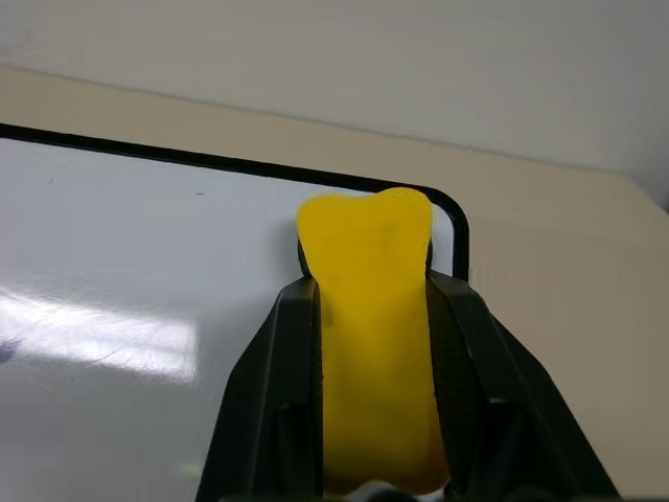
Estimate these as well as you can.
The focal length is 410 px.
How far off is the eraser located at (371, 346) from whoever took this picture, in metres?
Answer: 0.091 metres
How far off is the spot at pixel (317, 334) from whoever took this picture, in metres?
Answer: 0.080 metres
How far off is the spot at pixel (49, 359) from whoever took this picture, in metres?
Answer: 0.099 metres
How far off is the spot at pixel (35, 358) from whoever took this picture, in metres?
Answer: 0.098 metres
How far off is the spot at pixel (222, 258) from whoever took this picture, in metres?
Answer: 0.115 metres
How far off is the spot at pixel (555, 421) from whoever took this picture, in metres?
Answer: 0.062 metres
